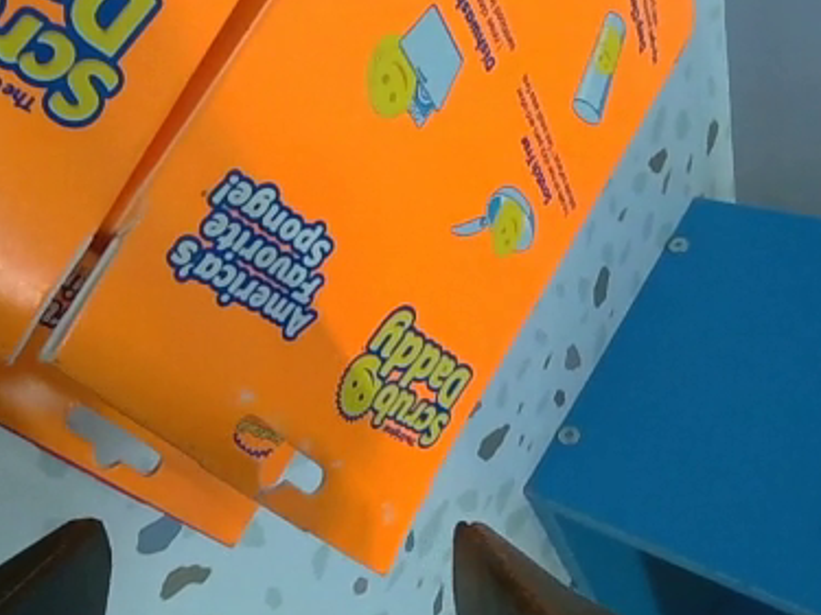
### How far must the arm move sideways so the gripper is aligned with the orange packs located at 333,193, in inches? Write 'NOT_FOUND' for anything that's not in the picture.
right 0.4 in

